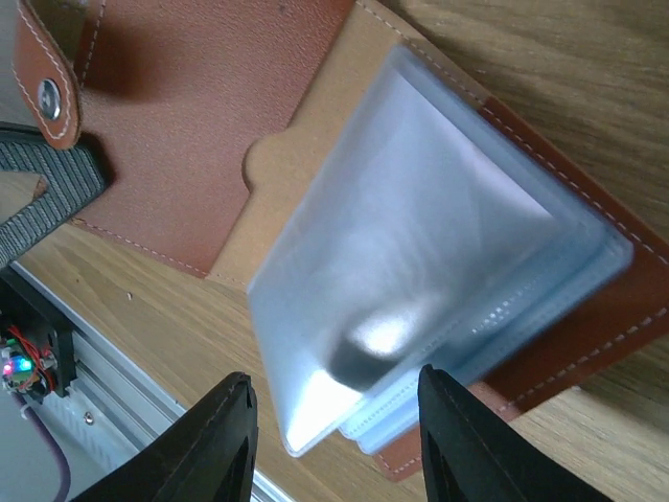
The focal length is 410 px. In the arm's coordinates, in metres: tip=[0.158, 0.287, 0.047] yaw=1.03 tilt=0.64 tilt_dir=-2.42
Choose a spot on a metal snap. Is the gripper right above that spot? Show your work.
Metal snap: at (47, 93)
Spot straight below the gripper: (359, 374)
Gap right in the picture ≈ -0.069 m
Gap up in the picture ≈ 0.068 m
Picture right, in the arm's axes = (cos(yaw), sin(yaw)) = (cos(1.03), sin(1.03)) = (0.515, 0.857)
Picture up, in the arm's axes = (-sin(yaw), cos(yaw)) = (-0.857, 0.515)
Move = gap right * picture right + gap up * picture up = -0.069 * (0.515, 0.857) + 0.068 * (-0.857, 0.515) = (-0.094, -0.024) m
Target = tip + move = (0.158, 0.287) + (-0.094, -0.024) = (0.064, 0.263) m
Length of the move = sqrt((-0.094)^2 + (-0.024)^2) = 0.097 m
Lined up (within 0.02 m)? 0.097 >= 0.02, so no
